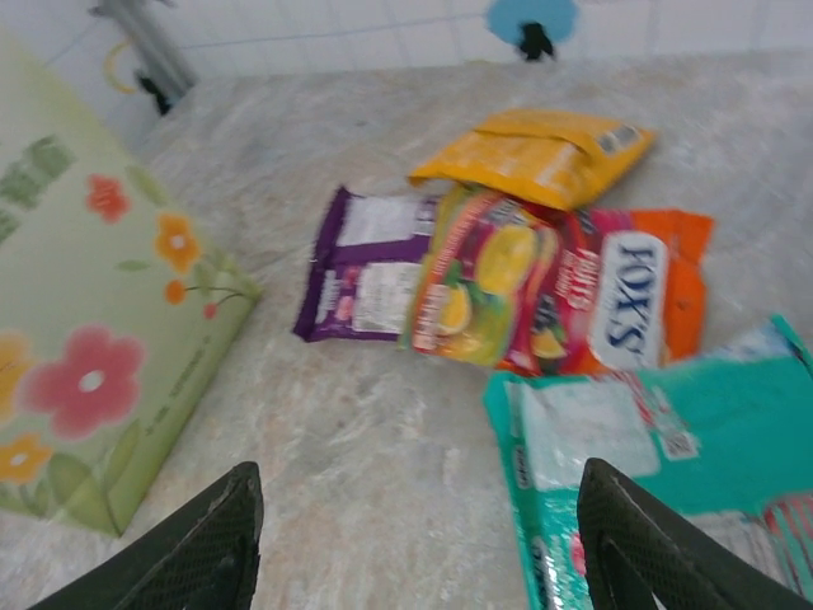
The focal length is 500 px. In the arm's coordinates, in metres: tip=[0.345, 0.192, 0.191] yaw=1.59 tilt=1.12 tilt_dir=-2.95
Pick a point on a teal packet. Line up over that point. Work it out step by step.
Teal packet: at (648, 433)
Spot straight below the gripper: (545, 591)
Gap right in the picture ≈ 0.057 m
Gap up in the picture ≈ 0.059 m
Picture right, in the arm's axes = (cos(yaw), sin(yaw)) = (cos(1.59), sin(1.59)) = (-0.019, 1.000)
Picture up, in the arm's axes = (-sin(yaw), cos(yaw)) = (-1.000, -0.019)
Move = gap right × picture right + gap up × picture up = 0.057 × (-0.019, 1.000) + 0.059 × (-1.000, -0.019) = (-0.060, 0.056) m
Goal = tip + move = (0.345, 0.192) + (-0.060, 0.056) = (0.285, 0.248) m
Length of the move = √((-0.060)² + 0.056²) = 0.082 m
Lined up before the move (within 0.02 m)? 0.082 ≥ 0.02, so no
